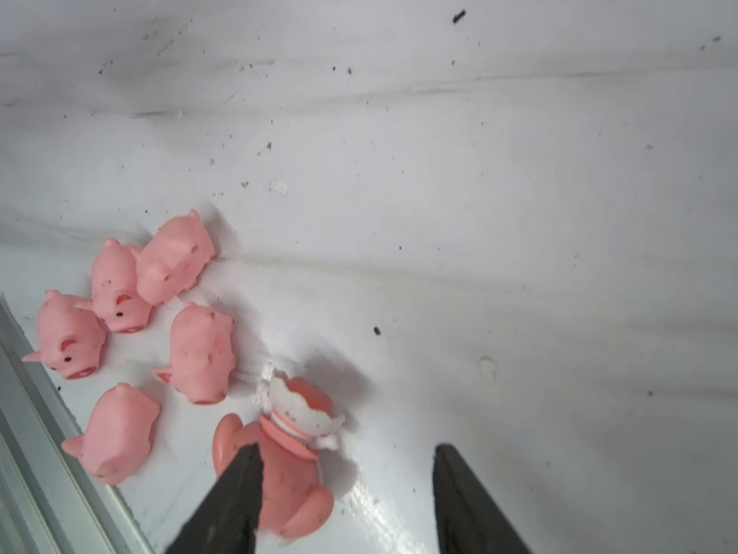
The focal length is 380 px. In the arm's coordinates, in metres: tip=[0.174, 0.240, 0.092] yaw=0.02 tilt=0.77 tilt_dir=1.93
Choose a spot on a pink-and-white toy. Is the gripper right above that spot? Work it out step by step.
Pink-and-white toy: at (296, 479)
Going straight down, the gripper lands at: (394, 413)
Error right in the picture ≈ -0.035 m
Error up in the picture ≈ -0.020 m
Picture right, in the arm's axes = (cos(yaw), sin(yaw)) = (cos(0.02), sin(0.02)) = (1.000, 0.020)
Picture up, in the arm's axes = (-sin(yaw), cos(yaw)) = (-0.020, 1.000)
Move = error right × picture right + error up × picture up = -0.035 × (1.000, 0.020) + (-0.020) × (-0.020, 1.000) = (-0.035, -0.021) m
Goal = tip + move = (0.174, 0.240) + (-0.035, -0.021) = (0.139, 0.219) m
Length of the move = √((-0.035)² + (-0.021)²) = 0.041 m
Lined up (within 0.02 m)? 0.041 ≥ 0.02, so no
